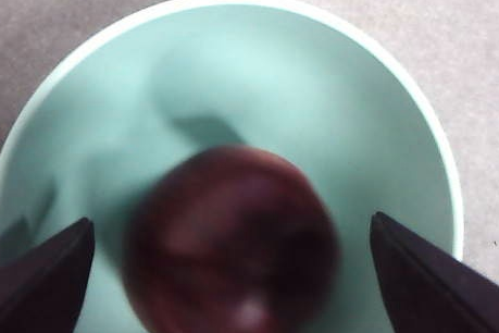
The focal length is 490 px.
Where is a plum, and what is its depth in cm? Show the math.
Location: (229, 261)
Endpoints: (150, 193), (307, 319)
Span in the image = √((307 - 150)² + (319 - 193)²) = 201 px
Actual span ≈ 5.3 cm
Depth = focal length · actual span / span in the image = 490 · 5.3 / 201 = 12.9 cm
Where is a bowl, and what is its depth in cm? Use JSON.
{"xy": [190, 74], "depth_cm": 16.4}
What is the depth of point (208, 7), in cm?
12.8
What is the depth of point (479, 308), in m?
0.079
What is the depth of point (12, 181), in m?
0.122
